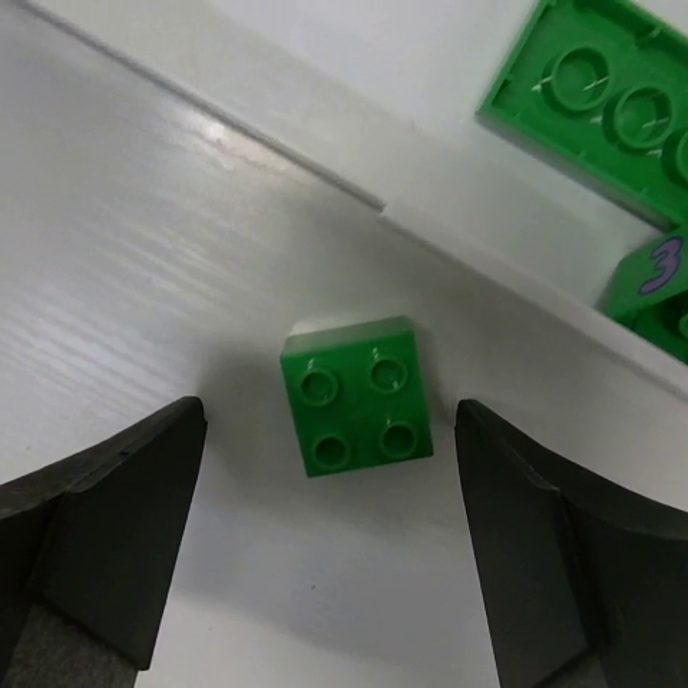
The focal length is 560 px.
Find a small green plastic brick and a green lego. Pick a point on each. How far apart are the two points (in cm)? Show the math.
Small green plastic brick: at (354, 380), depth ≈ 12.9 cm
Green lego: at (599, 82), depth ≈ 11.7 cm
Offset across the image ≈ 8.2 cm
Depth offset = 12.9 - 11.7 = 1.2 cm
Total distance = √(offset across the image² + depth offset²) = √(8.2² + 1.2²) = 8.3 cm
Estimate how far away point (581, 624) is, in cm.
7.0
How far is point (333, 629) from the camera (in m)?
0.167
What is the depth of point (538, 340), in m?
0.145
